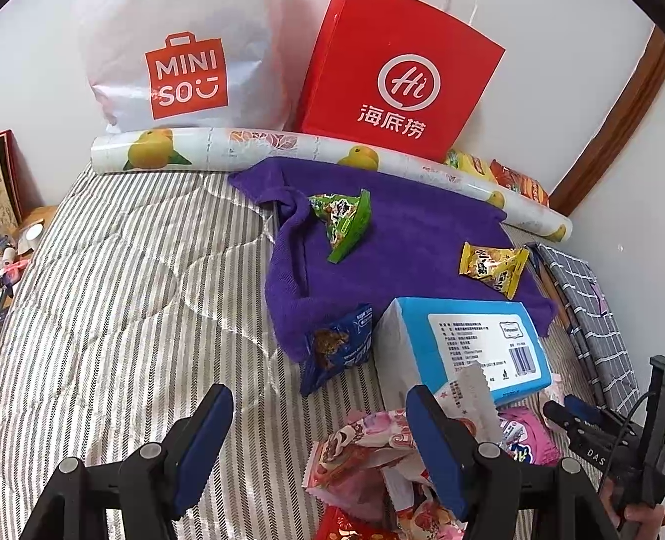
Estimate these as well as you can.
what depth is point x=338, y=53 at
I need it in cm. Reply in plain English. Point x=338, y=53 appears at a camera distance of 29.8 cm.
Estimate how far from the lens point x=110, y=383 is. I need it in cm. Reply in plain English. The estimated depth of point x=110, y=383 from the camera is 16.0 cm.
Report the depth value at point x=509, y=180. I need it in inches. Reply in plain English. The camera sees point x=509, y=180 at a depth of 21.3 in.
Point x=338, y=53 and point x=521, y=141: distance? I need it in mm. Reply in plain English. The Euclidean distance from point x=338, y=53 to point x=521, y=141 measures 469 mm.
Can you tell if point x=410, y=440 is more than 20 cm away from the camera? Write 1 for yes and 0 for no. 0
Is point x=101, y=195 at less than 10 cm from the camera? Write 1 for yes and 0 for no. 0
